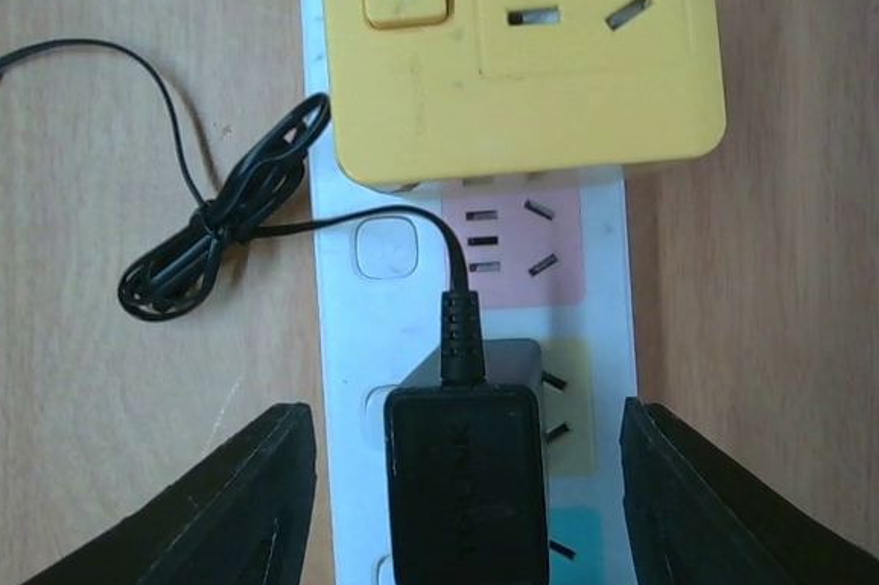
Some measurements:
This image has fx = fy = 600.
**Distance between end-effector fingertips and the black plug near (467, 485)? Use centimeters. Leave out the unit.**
1.0

